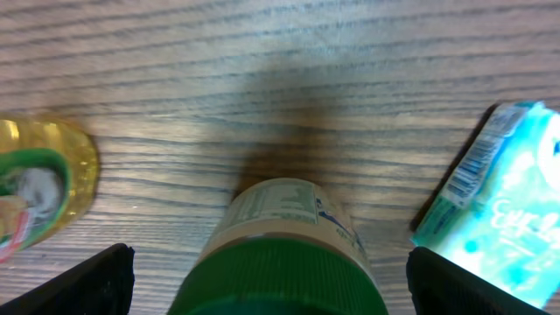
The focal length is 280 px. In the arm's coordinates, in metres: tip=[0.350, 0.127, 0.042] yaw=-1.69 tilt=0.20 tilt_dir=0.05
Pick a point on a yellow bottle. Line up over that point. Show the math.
Yellow bottle: pixel (49, 163)
Spot straight below the gripper: (280, 202)
Offset right in the picture ≈ -0.097 m
Offset up in the picture ≈ 0.026 m
Picture right, in the arm's axes = (cos(yaw), sin(yaw)) = (cos(-1.69), sin(-1.69)) = (-0.119, -0.993)
Picture up, in the arm's axes = (-sin(yaw), cos(yaw)) = (0.993, -0.119)
Move = offset right × picture right + offset up × picture up = -0.097 × (-0.119, -0.993) + 0.026 × (0.993, -0.119) = (0.037, 0.093) m
Goal = tip + move = (0.350, 0.127) + (0.037, 0.093) = (0.387, 0.220) m
Distance to move = √(0.037² + 0.093²) = 0.100 m
Lined up already (within 0.02 m)? 0.100 ≥ 0.02, so no
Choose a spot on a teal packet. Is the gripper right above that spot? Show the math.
Teal packet: pixel (488, 227)
Spot straight below the gripper: (280, 202)
Offset right in the picture ≈ 0.083 m
Offset up in the picture ≈ 0.003 m
Picture right, in the arm's axes = (cos(yaw), sin(yaw)) = (cos(-1.69), sin(-1.69)) = (-0.119, -0.993)
Picture up, in the arm's axes = (-sin(yaw), cos(yaw)) = (0.993, -0.119)
Move = offset right × picture right + offset up × picture up = 0.083 × (-0.119, -0.993) + 0.003 × (0.993, -0.119) = (-0.007, -0.083) m
Goal = tip + move = (0.350, 0.127) + (-0.007, -0.083) = (0.343, 0.044) m
Distance to move = √((-0.007)² + (-0.083)²) = 0.083 m
Lined up (within 0.02 m)? 0.083 ≥ 0.02, so no
